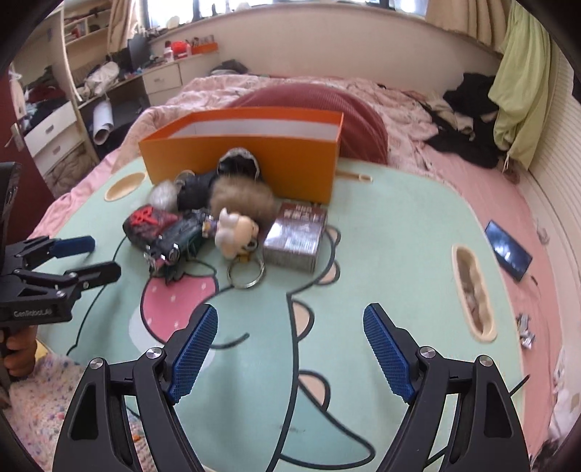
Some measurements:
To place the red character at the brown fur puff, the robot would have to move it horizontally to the right in the image.
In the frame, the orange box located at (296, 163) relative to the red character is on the right.
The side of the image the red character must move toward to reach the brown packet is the right.
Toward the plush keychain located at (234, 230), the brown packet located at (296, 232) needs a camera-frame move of 0.042m left, 0.000m up and 0.019m back.
